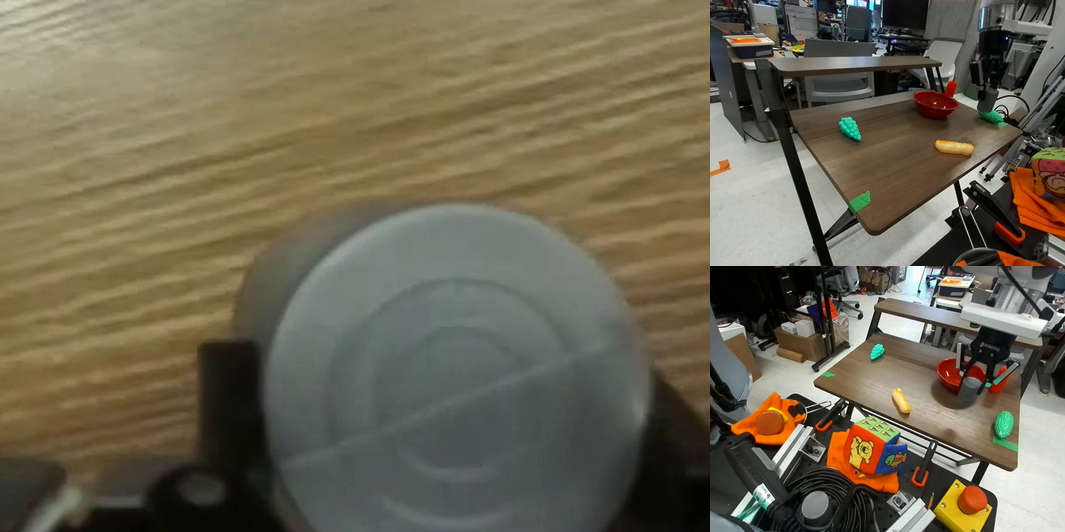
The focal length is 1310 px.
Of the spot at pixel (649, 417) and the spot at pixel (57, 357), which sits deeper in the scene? spot at pixel (57, 357)
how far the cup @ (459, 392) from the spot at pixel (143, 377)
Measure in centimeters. 14.1
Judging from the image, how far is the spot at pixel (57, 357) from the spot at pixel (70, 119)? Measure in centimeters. 5.1
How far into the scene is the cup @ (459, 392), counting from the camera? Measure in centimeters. 14.7
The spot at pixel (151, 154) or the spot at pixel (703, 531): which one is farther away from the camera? spot at pixel (151, 154)
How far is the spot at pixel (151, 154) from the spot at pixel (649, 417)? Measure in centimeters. 14.9
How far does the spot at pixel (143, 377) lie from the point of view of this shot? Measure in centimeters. 27.6
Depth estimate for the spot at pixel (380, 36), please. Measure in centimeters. 27.6
